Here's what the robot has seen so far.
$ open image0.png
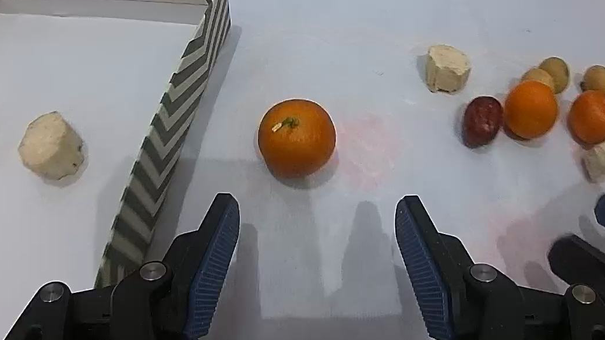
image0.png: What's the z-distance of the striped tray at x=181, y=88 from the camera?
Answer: 0.145m
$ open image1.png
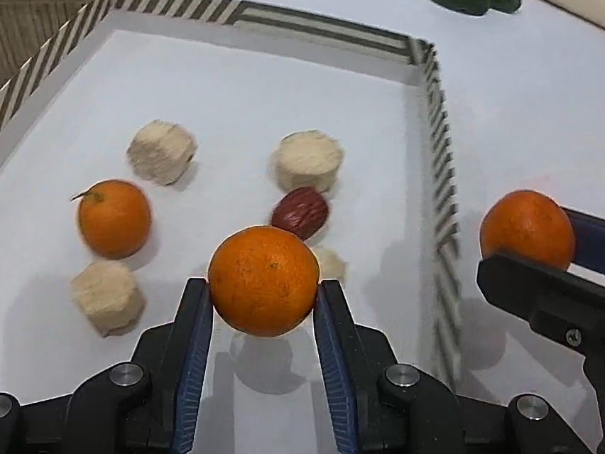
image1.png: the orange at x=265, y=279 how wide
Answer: 0.030m
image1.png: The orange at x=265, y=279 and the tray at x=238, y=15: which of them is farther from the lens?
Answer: the tray
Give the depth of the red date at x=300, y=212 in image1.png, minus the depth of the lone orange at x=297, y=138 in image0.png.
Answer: 0.048m
